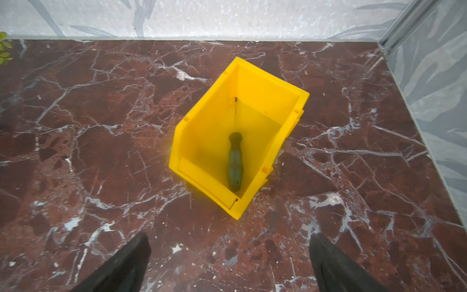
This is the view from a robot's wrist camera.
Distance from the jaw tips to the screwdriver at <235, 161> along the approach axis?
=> 5.7 inches
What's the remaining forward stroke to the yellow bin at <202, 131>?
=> 7.1 inches
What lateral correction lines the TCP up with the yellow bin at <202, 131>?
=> left: 1.8 inches
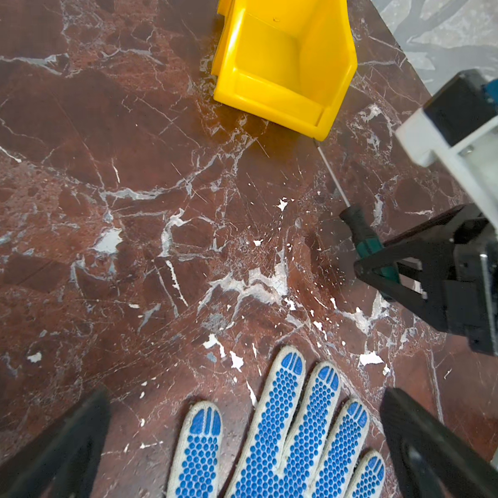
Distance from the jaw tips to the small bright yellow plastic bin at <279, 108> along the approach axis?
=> 8.8 inches
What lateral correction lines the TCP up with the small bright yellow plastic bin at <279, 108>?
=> right: 1.3 inches
